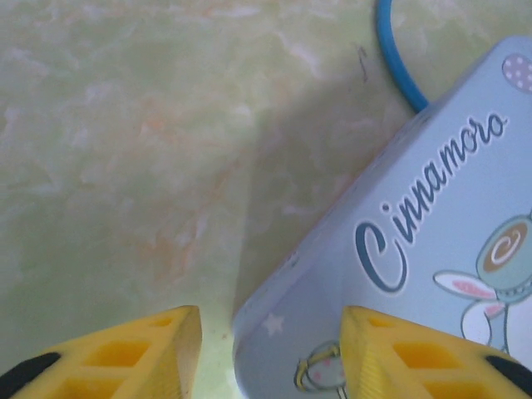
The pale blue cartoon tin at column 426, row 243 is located 0.062 meters from the end effector's fingertips.
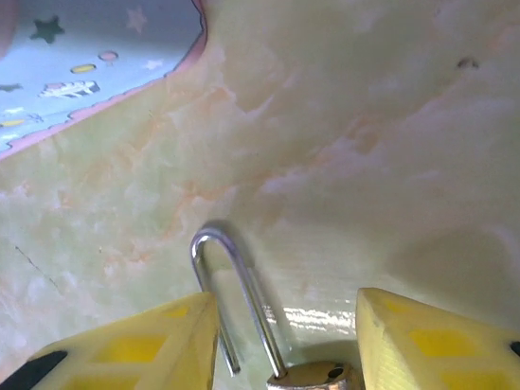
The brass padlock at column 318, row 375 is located 0.038 meters from the end effector's fingertips.
